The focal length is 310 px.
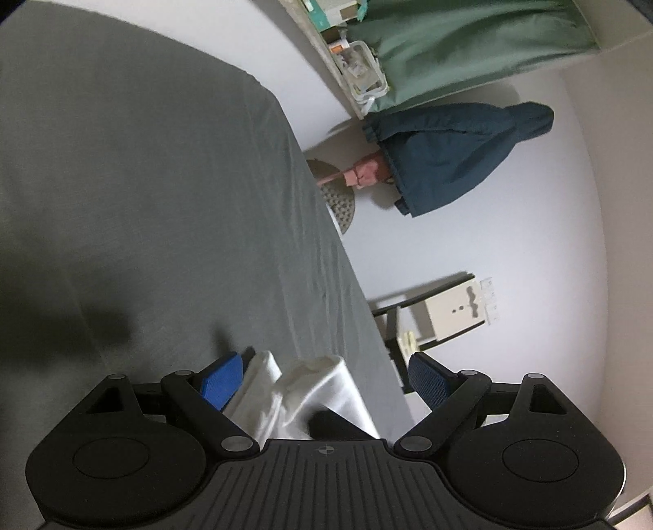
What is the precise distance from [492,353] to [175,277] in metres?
2.333

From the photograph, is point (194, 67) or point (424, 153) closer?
point (194, 67)

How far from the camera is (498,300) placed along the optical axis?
1848 mm

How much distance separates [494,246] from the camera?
5.629ft

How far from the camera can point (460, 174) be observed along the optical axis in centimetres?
124.9

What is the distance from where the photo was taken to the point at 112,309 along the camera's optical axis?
0.431 feet

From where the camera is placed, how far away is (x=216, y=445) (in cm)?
6.3

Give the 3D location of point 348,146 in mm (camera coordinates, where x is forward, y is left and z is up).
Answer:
(1445, -134, 691)

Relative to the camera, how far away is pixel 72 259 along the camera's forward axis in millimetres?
114

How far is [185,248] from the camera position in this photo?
0.197 meters

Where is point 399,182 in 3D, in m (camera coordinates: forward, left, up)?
(1.290, -0.345, 0.449)

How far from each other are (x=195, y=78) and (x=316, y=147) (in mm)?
1350

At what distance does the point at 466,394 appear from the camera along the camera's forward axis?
8.0cm

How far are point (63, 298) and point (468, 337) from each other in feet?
7.329

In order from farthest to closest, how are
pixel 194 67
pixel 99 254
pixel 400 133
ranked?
pixel 400 133 > pixel 194 67 > pixel 99 254

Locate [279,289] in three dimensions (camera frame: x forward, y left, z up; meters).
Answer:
(0.300, 0.041, -0.006)

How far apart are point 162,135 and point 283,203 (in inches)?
7.69

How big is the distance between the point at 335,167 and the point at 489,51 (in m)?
0.967

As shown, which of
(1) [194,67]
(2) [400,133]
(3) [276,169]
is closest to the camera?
(1) [194,67]

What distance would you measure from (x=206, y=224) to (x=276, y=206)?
0.472 ft

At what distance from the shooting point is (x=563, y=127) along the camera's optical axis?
1294 millimetres

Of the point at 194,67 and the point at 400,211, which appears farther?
the point at 400,211
